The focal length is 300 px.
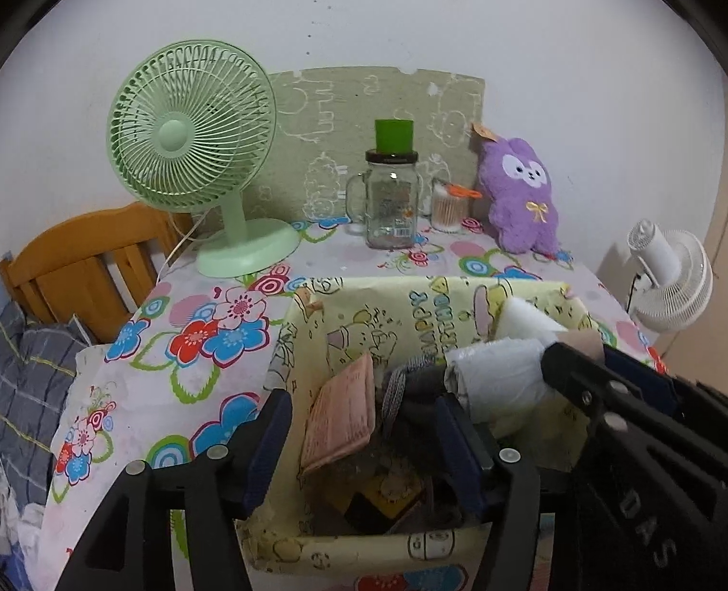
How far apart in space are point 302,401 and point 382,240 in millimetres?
307

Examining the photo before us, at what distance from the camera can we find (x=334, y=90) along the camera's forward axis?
0.404 metres

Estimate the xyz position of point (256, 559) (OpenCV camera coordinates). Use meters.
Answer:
(-0.034, 0.082, 0.060)

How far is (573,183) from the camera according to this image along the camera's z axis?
0.498m

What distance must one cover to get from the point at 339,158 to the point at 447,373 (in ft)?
1.511

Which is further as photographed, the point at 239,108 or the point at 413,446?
the point at 239,108

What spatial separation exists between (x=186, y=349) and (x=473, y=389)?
0.284 metres

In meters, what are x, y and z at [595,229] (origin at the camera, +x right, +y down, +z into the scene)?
(0.579, -0.181, 0.560)

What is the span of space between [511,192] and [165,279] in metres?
0.561

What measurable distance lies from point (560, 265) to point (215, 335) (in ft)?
1.647

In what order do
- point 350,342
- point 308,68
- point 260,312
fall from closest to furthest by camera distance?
point 350,342 → point 260,312 → point 308,68

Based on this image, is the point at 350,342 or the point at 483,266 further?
the point at 483,266

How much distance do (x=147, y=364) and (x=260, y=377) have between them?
0.143 m

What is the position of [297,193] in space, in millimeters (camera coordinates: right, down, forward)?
(-121, -188, 509)

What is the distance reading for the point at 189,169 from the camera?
257 mm

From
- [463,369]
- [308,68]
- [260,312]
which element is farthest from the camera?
[308,68]

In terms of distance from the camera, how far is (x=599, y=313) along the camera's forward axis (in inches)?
11.98

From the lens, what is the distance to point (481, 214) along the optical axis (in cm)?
50.3

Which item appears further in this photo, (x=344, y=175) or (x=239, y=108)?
(x=344, y=175)

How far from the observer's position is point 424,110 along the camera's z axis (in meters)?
0.430

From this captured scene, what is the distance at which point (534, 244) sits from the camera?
0.422 metres

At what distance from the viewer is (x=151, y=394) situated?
21.9cm

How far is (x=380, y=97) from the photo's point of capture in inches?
16.40
